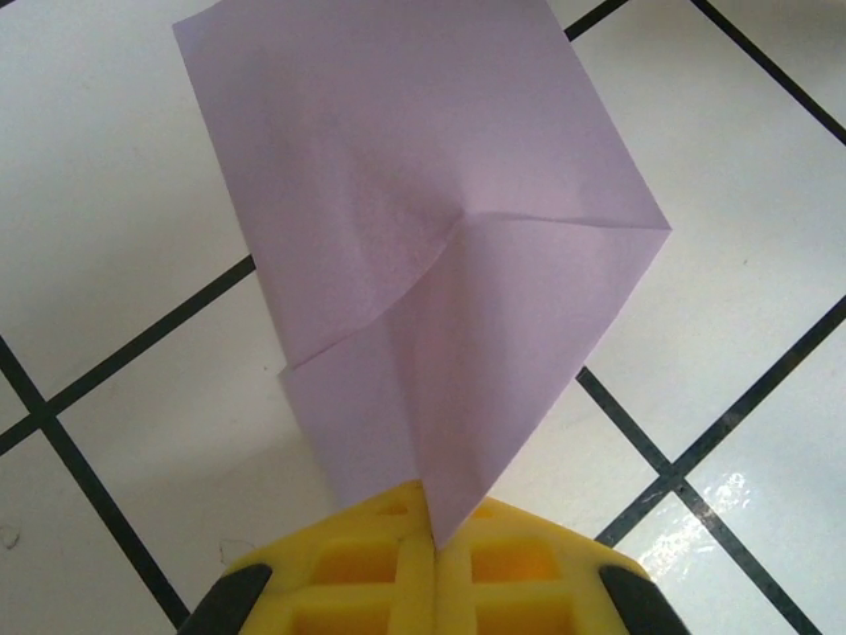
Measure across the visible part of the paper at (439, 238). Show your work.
Real size: about 9.9 cm
Opposite edges: (264, 293), (639, 177)
Size in pixels = sqrt((639 - 264)^2 + (293 - 177)^2) = 393 px
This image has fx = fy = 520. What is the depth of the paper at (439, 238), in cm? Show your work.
Depth = focal length * real size / size in pixels = 520 * 9.9 / 393 = 13.1 cm
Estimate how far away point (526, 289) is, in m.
0.125
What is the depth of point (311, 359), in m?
0.120
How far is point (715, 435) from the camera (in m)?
0.121
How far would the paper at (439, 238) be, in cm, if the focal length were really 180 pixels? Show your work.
Depth = focal length * real size / size in pixels = 180 * 9.9 / 393 = 4.5 cm
